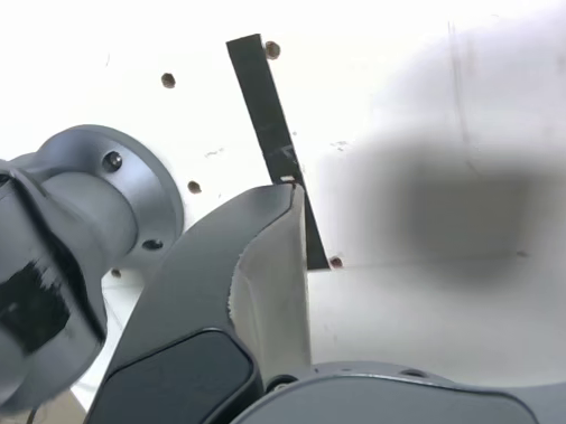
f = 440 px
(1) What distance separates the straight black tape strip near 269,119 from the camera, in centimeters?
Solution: 25.1
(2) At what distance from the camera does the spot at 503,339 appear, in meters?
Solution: 0.282
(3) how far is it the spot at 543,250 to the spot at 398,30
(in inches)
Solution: 5.9
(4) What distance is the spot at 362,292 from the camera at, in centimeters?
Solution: 29.3
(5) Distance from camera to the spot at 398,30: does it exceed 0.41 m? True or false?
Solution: false
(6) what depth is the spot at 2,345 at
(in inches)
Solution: 7.7
